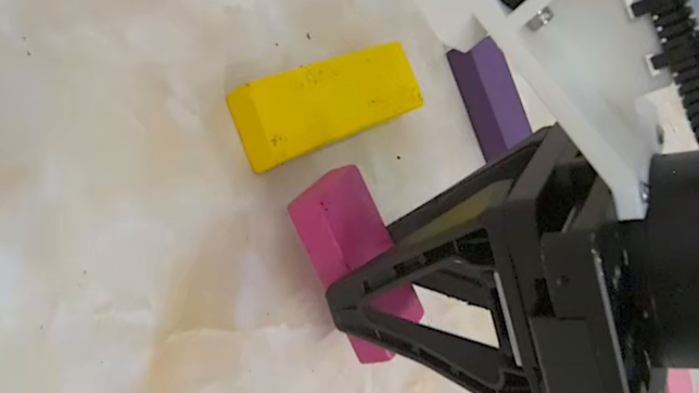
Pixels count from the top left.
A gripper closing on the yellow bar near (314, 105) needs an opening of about 3 cm.
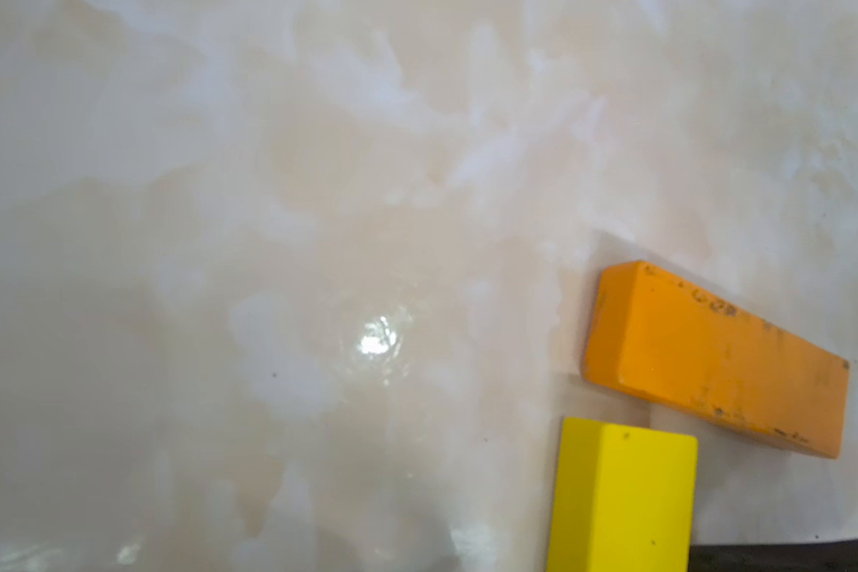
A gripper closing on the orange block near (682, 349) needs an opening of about 3 cm.
